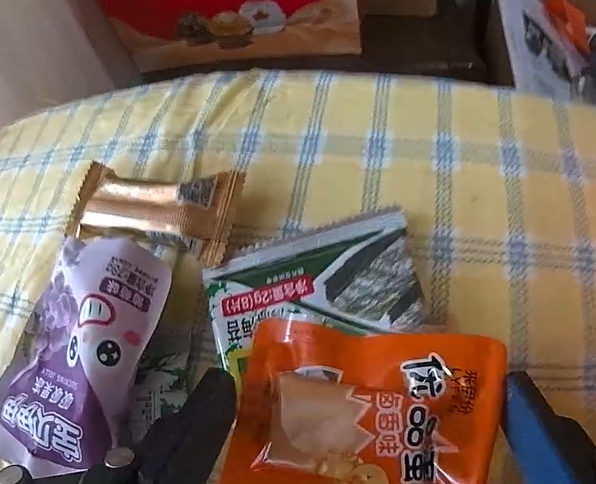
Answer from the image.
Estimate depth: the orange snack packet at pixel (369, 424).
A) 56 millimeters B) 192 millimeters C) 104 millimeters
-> C)
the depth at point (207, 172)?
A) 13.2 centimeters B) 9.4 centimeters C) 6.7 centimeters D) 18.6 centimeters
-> D)
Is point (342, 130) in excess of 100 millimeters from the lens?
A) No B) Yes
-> B)
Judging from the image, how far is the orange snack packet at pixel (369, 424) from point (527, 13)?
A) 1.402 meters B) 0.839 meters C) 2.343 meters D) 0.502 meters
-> D)
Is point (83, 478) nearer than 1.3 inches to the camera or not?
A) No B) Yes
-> A)
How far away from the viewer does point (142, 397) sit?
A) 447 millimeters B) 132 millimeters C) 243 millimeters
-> B)
